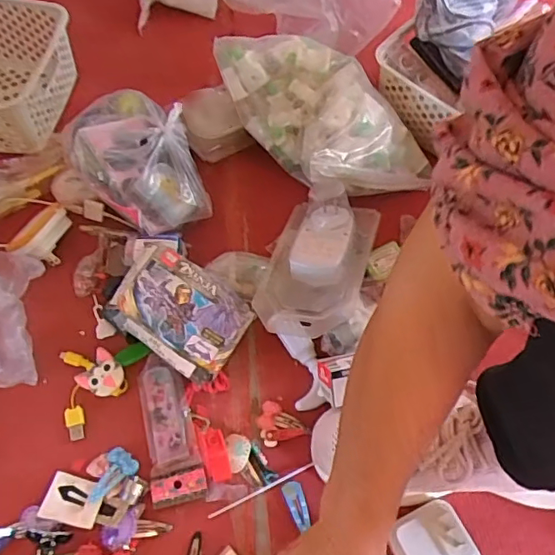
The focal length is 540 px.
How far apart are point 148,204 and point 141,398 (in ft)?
0.666

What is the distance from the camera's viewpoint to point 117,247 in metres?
0.605

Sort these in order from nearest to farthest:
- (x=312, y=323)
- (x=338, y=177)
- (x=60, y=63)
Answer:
(x=312, y=323)
(x=338, y=177)
(x=60, y=63)

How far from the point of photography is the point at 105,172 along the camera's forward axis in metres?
0.584

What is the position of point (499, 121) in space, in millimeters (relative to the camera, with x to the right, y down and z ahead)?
(72, -51, 177)

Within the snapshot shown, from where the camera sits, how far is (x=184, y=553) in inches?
18.67

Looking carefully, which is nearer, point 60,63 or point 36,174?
point 36,174

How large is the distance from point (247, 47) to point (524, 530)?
575mm

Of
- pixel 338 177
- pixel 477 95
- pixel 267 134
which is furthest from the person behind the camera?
pixel 267 134

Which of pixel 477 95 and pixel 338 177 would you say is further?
pixel 338 177

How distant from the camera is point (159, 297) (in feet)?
1.711

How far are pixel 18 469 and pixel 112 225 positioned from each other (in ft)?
0.909

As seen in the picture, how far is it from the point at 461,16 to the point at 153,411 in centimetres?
53.2

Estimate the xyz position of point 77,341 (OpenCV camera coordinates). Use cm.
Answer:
(-20.9, 6.7, 57.1)

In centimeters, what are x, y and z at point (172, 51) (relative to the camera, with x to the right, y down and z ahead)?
(-16.4, -35.2, 84.6)

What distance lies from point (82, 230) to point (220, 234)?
0.526 feet

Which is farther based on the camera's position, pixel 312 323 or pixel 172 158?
pixel 172 158

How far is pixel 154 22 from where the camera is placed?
818 millimetres

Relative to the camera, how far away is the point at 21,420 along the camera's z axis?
538 mm

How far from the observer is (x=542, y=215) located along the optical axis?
0.536ft

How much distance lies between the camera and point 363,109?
60.0 cm

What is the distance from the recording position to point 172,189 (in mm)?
587

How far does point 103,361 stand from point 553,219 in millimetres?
468
